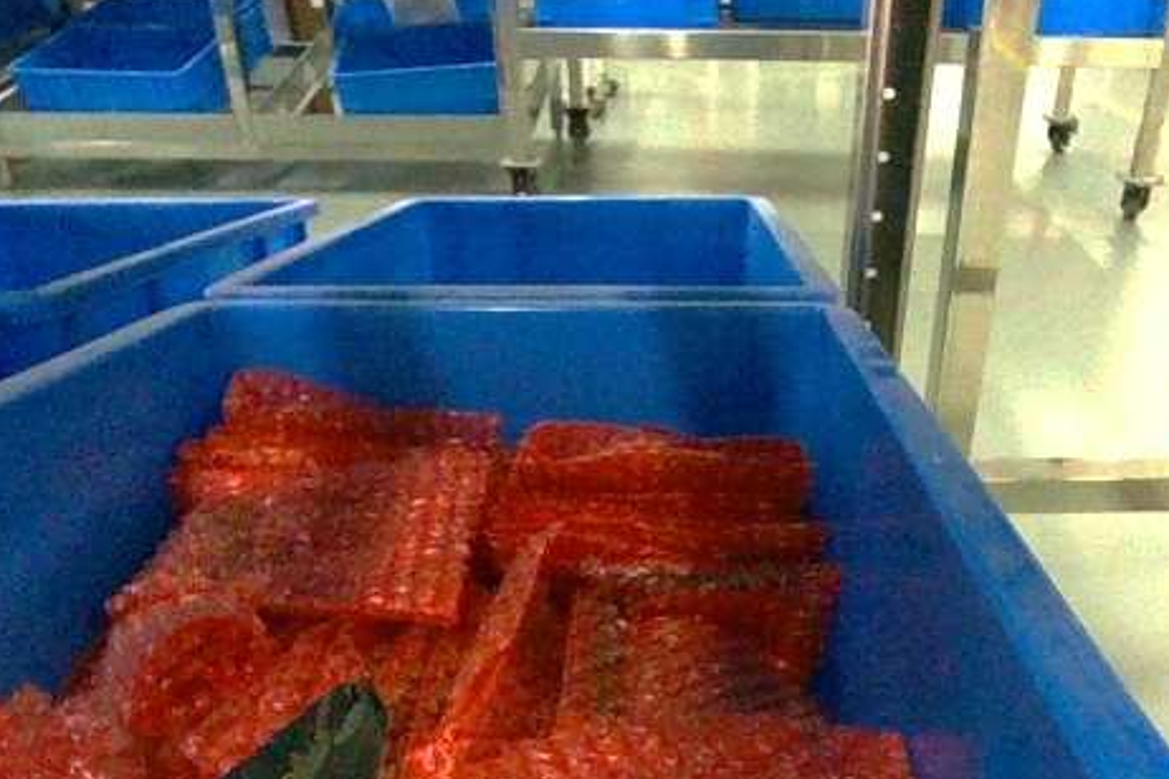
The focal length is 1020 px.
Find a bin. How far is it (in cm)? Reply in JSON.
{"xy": [433, 246], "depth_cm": 95.1}
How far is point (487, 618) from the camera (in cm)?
36.7
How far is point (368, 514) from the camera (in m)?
0.424
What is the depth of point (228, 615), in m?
0.332
